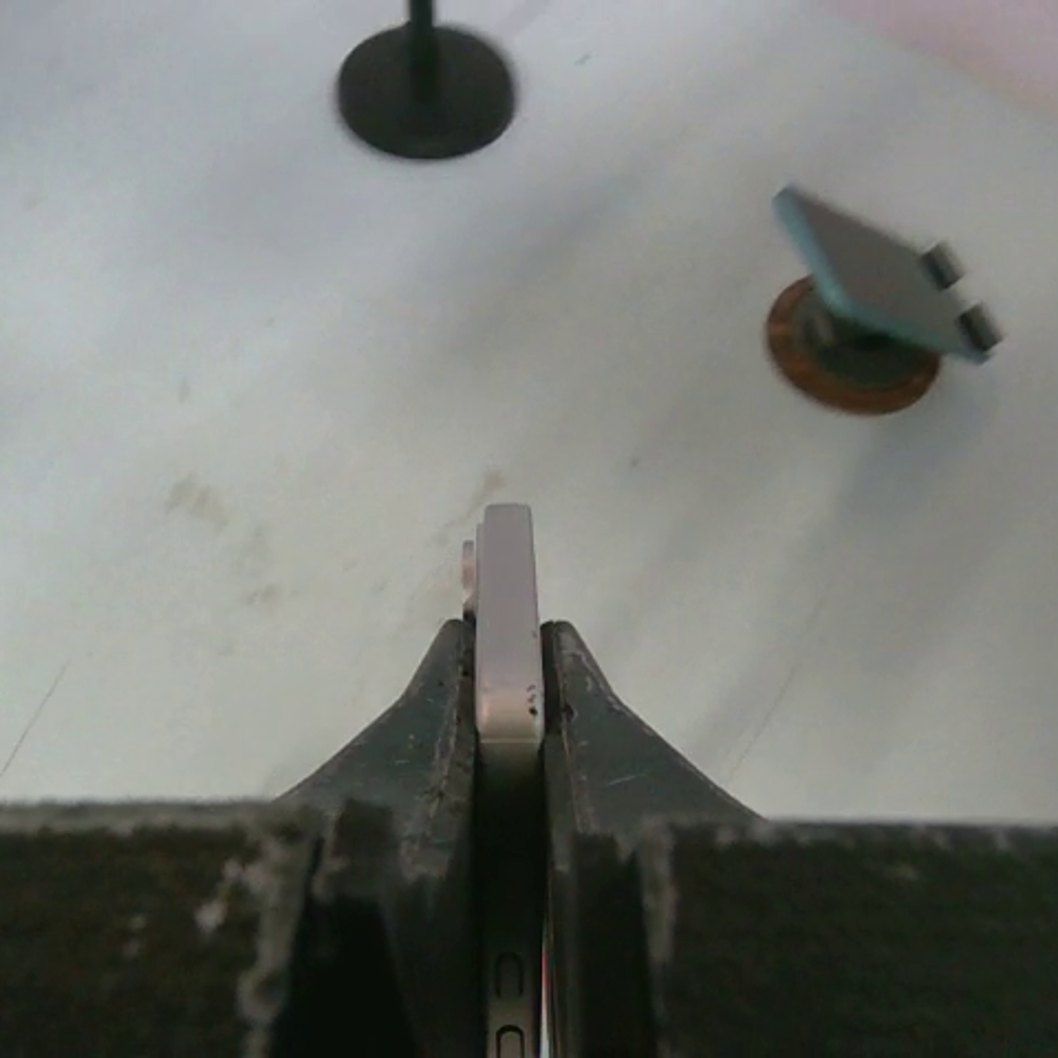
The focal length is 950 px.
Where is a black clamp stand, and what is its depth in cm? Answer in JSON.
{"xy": [873, 303], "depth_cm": 41.5}
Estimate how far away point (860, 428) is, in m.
0.49
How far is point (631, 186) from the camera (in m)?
0.56
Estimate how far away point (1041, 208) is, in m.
0.56
